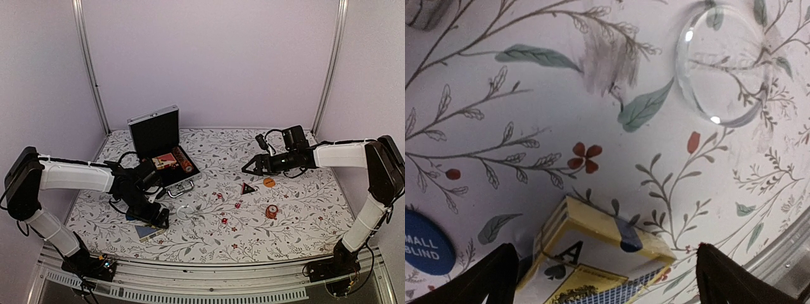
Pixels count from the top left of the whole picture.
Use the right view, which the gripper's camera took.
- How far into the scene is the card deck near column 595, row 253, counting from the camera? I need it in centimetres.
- Roughly 8.5cm.
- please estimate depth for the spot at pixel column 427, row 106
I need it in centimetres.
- About 7.0cm.
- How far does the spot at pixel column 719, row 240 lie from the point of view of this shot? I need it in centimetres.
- The spot at pixel column 719, row 240 sits about 13.4cm away.
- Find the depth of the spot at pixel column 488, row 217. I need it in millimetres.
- Looks like 92mm.
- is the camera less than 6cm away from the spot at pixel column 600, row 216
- no
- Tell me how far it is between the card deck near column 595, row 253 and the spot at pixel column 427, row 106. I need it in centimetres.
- It's about 9.7cm.
